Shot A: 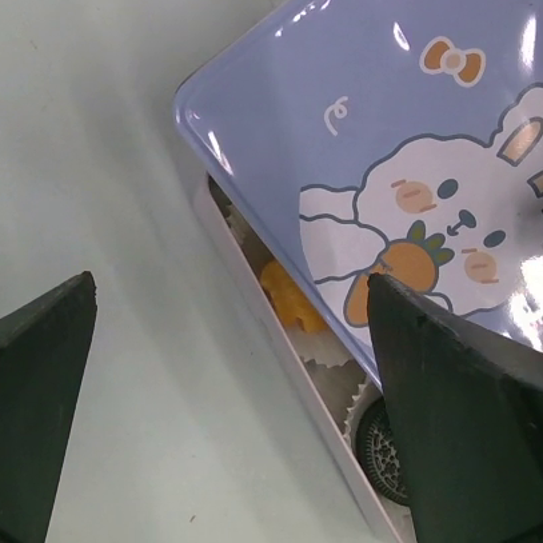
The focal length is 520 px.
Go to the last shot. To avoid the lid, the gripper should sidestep left.
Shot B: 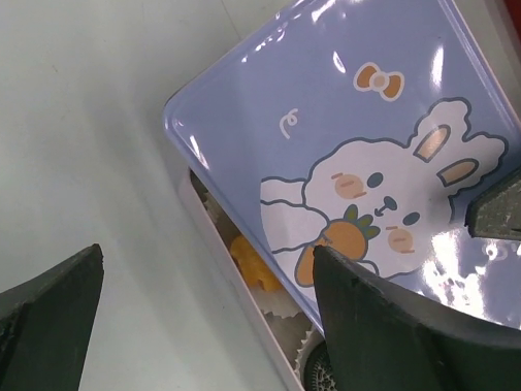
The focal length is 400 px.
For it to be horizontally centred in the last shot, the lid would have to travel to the left.
